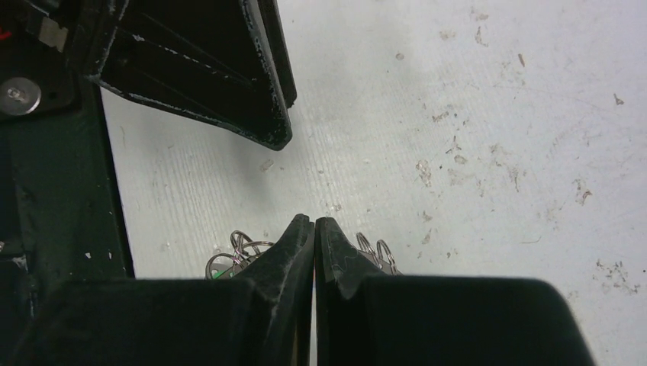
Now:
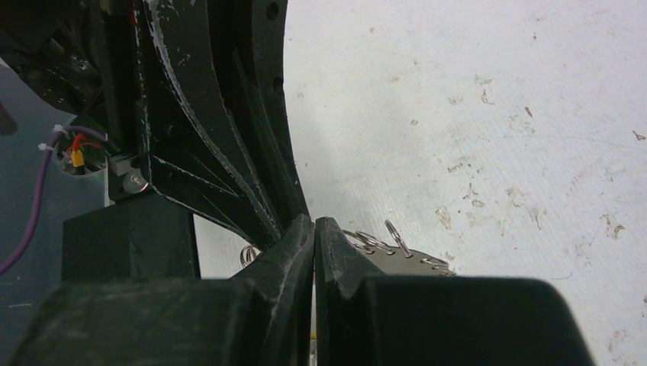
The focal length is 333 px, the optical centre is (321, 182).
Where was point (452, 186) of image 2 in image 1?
[435, 138]
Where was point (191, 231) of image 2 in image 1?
[111, 173]
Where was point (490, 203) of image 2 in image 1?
[473, 161]
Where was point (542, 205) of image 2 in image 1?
[523, 166]
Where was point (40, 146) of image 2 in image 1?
out of view
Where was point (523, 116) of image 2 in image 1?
[516, 64]
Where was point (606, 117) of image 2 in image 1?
[592, 76]
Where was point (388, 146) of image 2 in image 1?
[368, 82]
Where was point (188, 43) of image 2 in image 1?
out of view
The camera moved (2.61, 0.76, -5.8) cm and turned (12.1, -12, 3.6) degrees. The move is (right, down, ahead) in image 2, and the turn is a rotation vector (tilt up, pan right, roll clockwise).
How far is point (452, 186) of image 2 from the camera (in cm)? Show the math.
In image 1: (435, 138)
Lens distortion: small
With the camera's turn undone = (435, 138) rotated by (-12.1, 12, -3.6) degrees = (518, 198)
Shift in x = 518 - 452 = 66 px
Pixels from centre = 518 - 321 = 197 px
Depth = (focal length * move right - pixels from centre * move ahead) / shift = (333 * 2.61 - 197 * (-5.8)) / 66 = (869.13 - (-1142.6)) / 66 = 2011.73 / 66 = 30.5 cm
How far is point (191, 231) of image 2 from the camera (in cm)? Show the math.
In image 1: (111, 173)
Lens distortion: small
With the camera's turn undone = (111, 173) rotated by (-12.1, 12, -3.6) degrees = (197, 252)
Shift in y = 252 - 231 = 21 px
Pixels from centre = 252 - 182 = 70 px
Depth = (focal length * move down - pixels from centre * move ahead) / shift = (333 * 0.76 - 70 * (-5.8)) / 21 = (253.08 - (-406)) / 21 = 659.08 / 21 = 31.4 cm
